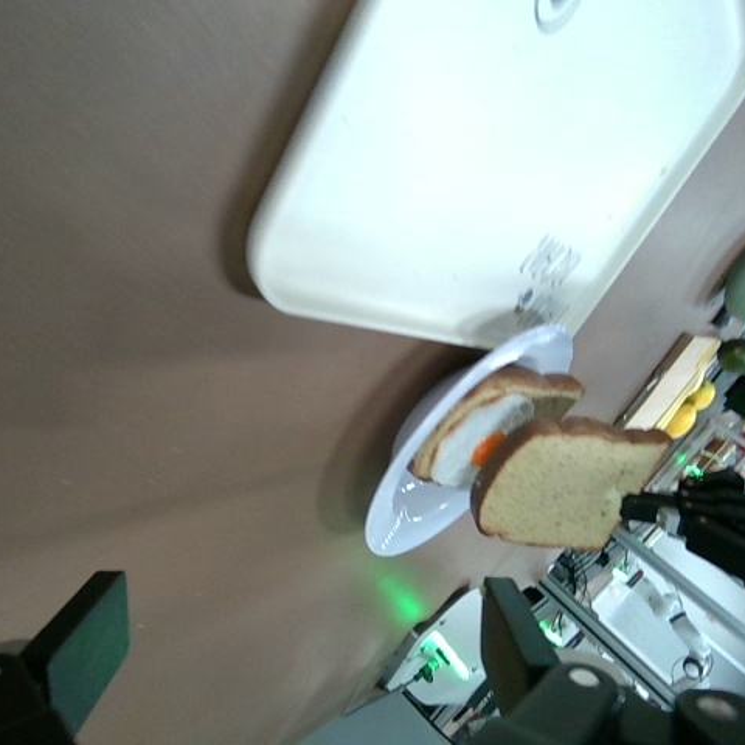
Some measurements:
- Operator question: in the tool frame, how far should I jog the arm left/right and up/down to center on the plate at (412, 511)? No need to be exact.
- right: 6 cm / down: 7 cm
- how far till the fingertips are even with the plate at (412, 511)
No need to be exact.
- 30 cm
